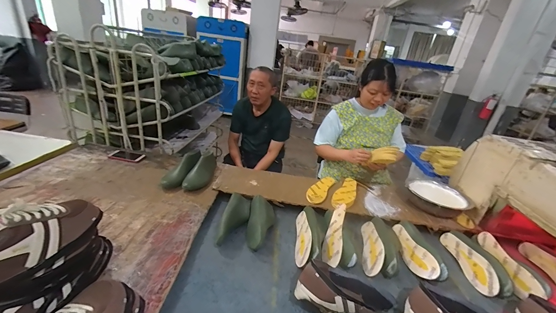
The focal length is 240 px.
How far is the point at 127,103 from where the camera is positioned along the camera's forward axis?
125.2 cm

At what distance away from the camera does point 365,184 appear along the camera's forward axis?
4.216ft

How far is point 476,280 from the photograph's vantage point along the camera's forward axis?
2.750 ft

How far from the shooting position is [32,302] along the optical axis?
49.5 centimetres

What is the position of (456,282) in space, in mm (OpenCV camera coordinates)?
(625, 440, 846)

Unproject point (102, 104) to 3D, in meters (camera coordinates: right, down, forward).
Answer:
(-0.922, -0.274, 1.272)

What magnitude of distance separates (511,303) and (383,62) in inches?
40.70

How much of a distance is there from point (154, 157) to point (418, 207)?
1325mm

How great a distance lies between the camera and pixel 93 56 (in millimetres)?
1168

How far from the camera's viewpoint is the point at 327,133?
1.395m

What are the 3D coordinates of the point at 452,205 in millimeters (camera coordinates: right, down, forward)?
(789, 220, 1097)

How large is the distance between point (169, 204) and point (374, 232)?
821mm

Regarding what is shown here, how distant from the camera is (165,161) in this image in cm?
123.8

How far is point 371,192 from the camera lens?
122.5cm

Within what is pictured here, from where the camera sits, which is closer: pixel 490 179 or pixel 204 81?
pixel 490 179

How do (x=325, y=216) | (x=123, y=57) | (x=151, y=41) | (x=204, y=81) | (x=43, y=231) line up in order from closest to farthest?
(x=43, y=231)
(x=325, y=216)
(x=123, y=57)
(x=151, y=41)
(x=204, y=81)

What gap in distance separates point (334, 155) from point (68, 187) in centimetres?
121.7

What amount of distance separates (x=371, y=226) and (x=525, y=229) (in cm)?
68.0

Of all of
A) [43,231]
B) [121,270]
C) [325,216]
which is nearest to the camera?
[43,231]

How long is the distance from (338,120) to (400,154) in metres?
0.391

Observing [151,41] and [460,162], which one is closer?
[460,162]

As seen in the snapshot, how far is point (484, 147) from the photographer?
1084mm

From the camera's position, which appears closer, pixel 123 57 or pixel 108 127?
pixel 123 57
